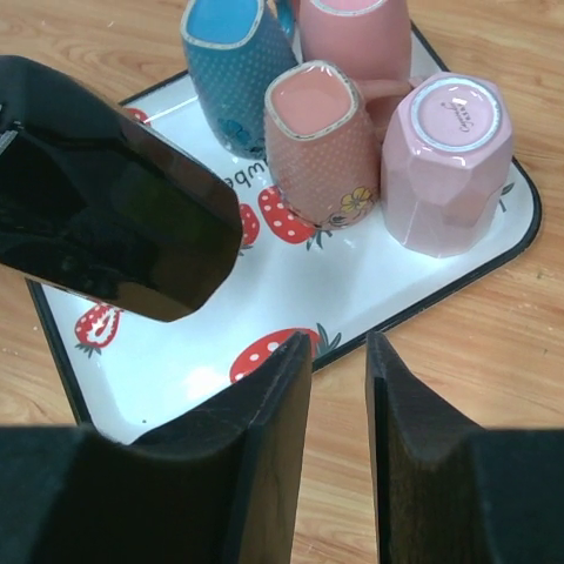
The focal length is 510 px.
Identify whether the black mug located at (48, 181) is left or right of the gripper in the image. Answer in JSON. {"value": "left"}
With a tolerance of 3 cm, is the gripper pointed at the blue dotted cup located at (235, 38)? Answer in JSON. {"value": false}
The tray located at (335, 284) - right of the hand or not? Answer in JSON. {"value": false}
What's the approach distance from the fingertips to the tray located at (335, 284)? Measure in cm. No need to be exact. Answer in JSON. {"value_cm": 15}
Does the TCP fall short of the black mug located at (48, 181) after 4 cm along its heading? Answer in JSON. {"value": true}
